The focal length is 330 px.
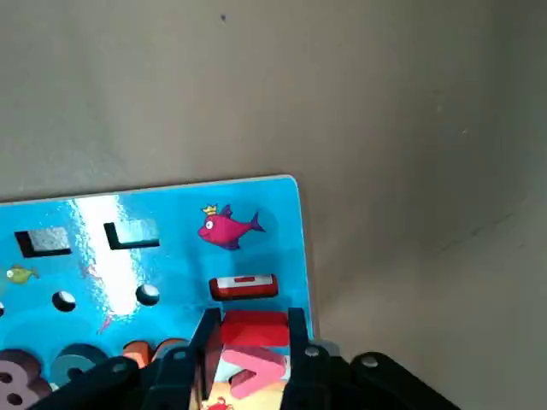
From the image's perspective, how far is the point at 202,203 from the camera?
0.15m

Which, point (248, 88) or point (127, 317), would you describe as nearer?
point (248, 88)

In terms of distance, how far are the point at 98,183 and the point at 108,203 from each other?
11 millimetres

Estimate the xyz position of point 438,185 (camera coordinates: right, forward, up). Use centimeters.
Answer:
(7.5, 15.0, 0.9)

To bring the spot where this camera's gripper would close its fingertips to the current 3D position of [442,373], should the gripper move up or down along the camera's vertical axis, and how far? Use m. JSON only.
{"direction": "down", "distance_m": 0.037}

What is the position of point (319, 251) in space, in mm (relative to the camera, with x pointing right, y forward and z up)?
(22, 162, -22)

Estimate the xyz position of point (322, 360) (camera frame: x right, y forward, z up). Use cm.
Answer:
(1.5, 10.2, -4.8)

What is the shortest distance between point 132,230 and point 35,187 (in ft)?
0.17

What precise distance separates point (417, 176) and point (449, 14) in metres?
0.07

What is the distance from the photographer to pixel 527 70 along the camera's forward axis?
13.4 centimetres

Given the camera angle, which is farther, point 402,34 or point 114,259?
point 114,259

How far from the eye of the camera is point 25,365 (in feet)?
0.59

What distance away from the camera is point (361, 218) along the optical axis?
156mm

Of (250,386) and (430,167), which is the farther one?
(250,386)

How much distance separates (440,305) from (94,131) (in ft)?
0.61

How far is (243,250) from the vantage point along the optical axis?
16.0 cm

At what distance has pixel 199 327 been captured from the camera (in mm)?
129

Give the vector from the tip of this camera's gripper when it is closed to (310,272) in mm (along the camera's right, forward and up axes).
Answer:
(27, 10, 22)

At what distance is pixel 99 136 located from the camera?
149mm

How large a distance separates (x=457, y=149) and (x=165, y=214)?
13.6cm

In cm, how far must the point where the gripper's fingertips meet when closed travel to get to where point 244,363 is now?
3.2

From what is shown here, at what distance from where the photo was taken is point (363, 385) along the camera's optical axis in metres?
0.10

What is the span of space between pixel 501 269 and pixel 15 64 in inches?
9.49

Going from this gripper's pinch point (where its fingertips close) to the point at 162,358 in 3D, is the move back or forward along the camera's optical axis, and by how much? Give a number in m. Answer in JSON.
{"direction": "back", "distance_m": 0.049}

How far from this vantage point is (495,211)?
152 mm
